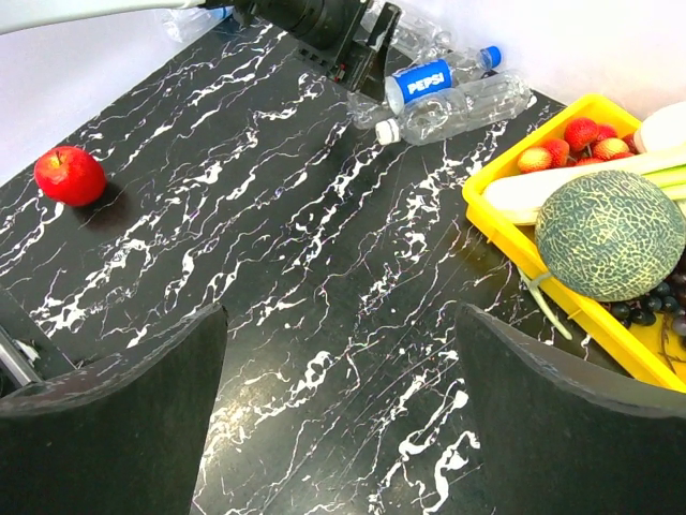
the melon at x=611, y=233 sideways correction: 21.9 centimeters to the right
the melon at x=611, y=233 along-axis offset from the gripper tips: 15.5 centimeters
